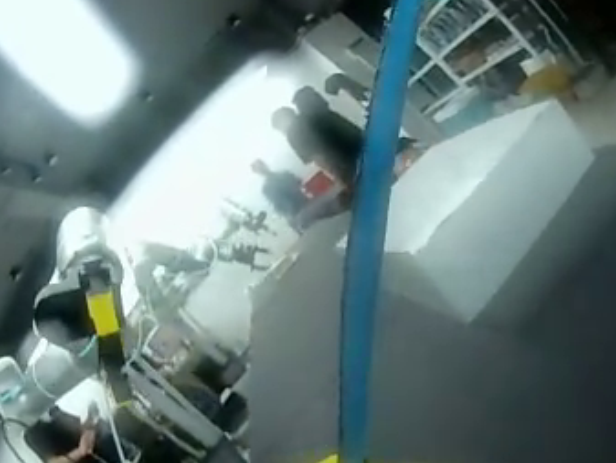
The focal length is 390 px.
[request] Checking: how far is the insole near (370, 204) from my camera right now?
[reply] approx. 3.1 inches
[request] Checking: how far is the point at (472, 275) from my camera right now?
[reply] approx. 14.6 inches
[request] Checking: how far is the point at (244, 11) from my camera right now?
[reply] approx. 175.3 inches
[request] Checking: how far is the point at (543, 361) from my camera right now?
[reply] approx. 9.6 inches
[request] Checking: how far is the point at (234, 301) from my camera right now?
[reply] approx. 170.7 inches
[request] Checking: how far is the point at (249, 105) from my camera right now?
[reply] approx. 183.6 inches
